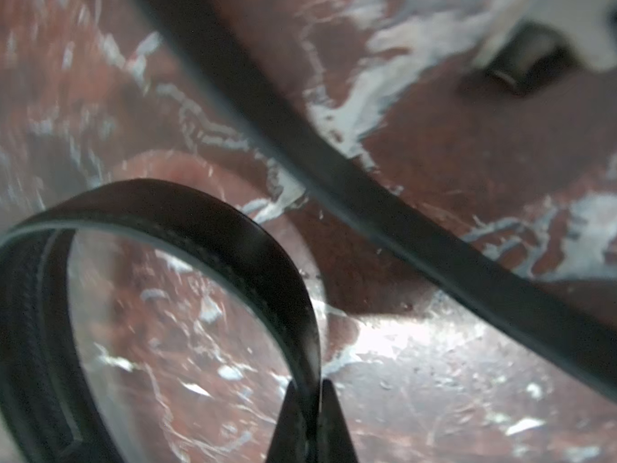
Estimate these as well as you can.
(1) Distance of the looped belt located at (23, 330) from the lens?
Solution: 5.5 inches.
(2) What's the distance to the surface at (248, 441) from the camera position?
Solution: 6.3 inches.
(3) the surface at (83, 165) further than 10 inches from cam
Solution: No.
